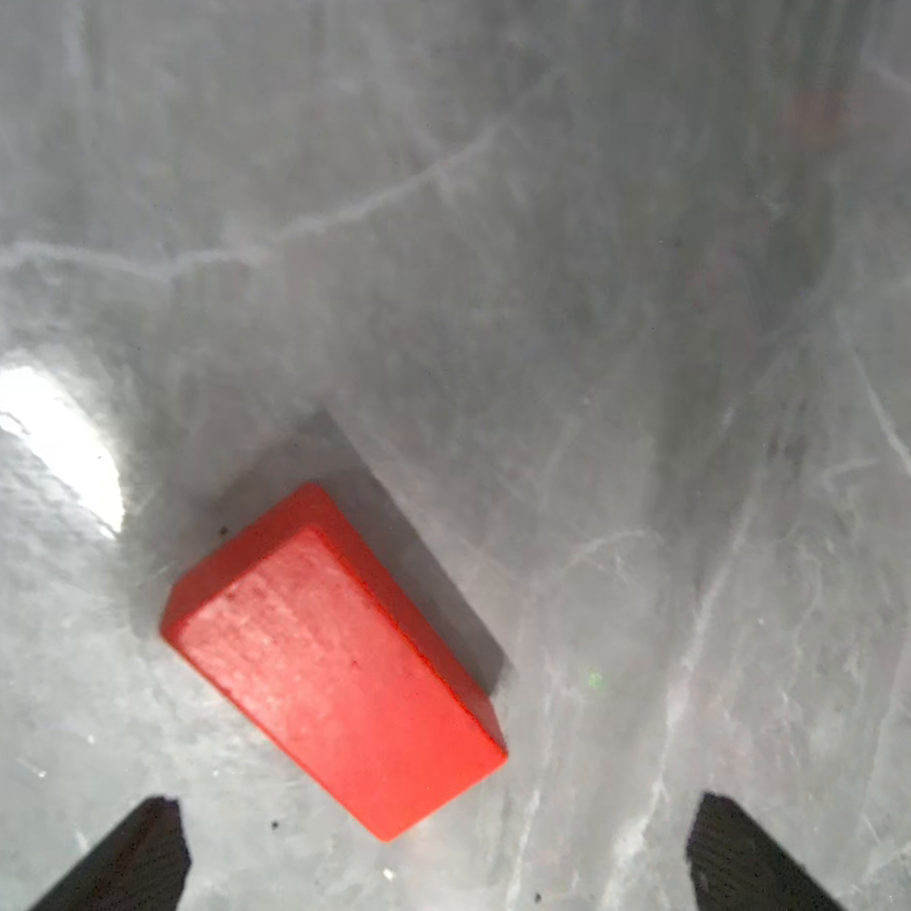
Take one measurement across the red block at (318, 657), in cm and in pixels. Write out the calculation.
Real span ≈ 6.0 cm
Edge pixels: (227, 542), (437, 808)
Span in the image = √((437 - 227)² + (808 - 542)²) = 339 px
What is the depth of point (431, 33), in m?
0.09
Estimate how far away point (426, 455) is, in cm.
10.8
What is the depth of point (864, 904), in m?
0.19
